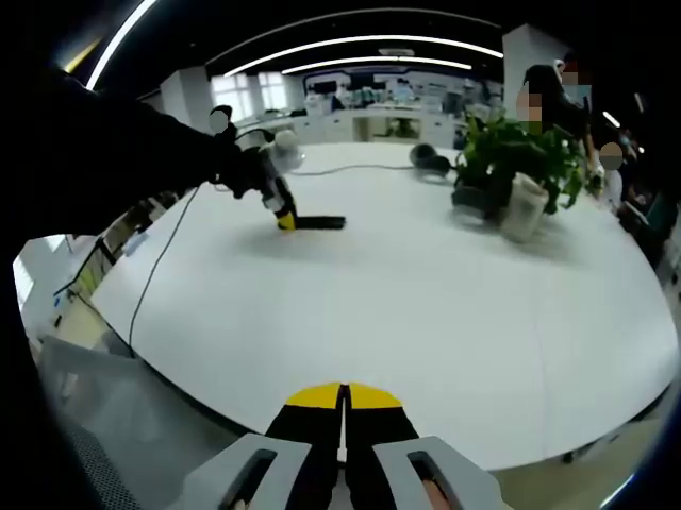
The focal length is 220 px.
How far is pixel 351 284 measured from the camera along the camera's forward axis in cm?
34.5

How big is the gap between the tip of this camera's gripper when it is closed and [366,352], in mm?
143

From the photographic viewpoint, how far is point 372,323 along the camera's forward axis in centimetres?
29.2

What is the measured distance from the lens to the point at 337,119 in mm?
2187

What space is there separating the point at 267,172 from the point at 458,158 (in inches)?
20.71

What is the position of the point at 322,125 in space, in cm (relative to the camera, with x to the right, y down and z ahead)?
(-22.4, -178.5, 227.6)

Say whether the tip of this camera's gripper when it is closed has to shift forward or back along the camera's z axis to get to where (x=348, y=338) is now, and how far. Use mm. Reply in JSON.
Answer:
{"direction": "forward", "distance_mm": 152}

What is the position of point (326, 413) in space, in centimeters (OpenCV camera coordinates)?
(-0.6, 5.0, 6.9)

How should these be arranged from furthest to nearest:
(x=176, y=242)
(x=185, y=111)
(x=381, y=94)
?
(x=381, y=94) → (x=185, y=111) → (x=176, y=242)

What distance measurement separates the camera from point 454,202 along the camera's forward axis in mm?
433

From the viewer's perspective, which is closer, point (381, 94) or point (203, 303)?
point (203, 303)

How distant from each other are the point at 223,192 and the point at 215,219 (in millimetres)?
222

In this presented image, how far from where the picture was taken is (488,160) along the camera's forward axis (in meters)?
0.386

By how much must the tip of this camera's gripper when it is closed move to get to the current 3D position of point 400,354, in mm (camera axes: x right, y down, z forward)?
(61, 43, 128)

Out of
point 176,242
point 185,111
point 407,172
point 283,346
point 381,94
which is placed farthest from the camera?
point 381,94

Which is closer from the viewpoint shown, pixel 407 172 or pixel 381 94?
pixel 407 172

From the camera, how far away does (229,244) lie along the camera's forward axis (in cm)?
46.0

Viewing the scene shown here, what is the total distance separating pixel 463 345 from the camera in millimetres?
250

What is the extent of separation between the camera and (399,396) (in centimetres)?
21.8

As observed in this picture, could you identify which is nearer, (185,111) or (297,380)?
(297,380)

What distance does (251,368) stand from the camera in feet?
0.841

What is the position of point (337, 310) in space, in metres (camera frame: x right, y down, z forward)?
(-0.005, 0.052, 0.311)

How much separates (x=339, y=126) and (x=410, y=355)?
2.711m

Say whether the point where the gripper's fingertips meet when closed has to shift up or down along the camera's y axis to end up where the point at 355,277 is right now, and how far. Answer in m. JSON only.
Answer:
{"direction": "up", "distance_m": 0.049}

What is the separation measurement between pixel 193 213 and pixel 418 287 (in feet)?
2.444

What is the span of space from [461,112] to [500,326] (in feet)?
10.486

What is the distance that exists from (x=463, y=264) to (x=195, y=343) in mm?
462
